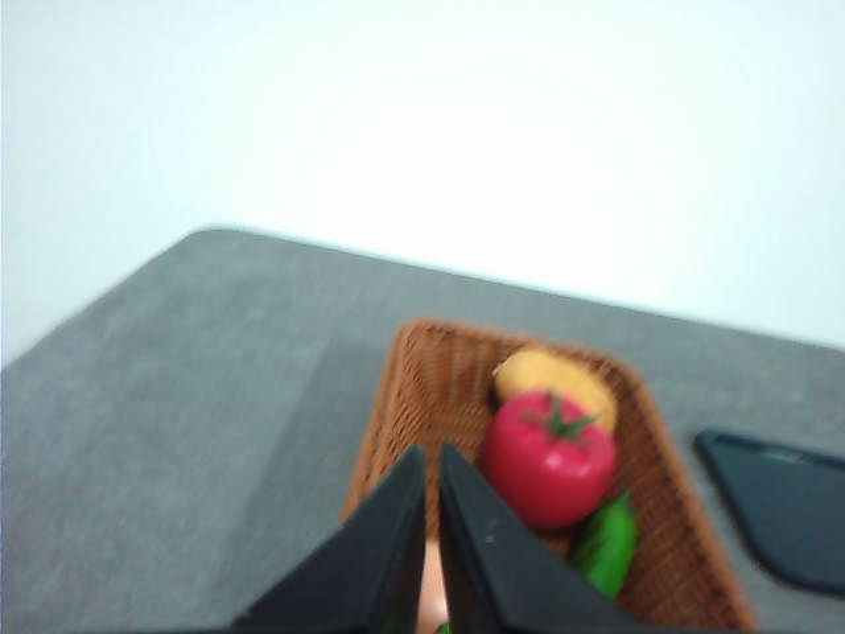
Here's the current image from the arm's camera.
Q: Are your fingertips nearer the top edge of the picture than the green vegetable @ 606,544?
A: Yes
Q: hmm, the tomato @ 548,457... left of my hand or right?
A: Right
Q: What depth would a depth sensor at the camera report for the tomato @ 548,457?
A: 0.352 m
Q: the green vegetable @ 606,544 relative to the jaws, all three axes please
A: 0.096 m to the right, then 0.166 m down, then 0.166 m forward
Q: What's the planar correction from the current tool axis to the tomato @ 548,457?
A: 0.067 m to the right, then 0.129 m down
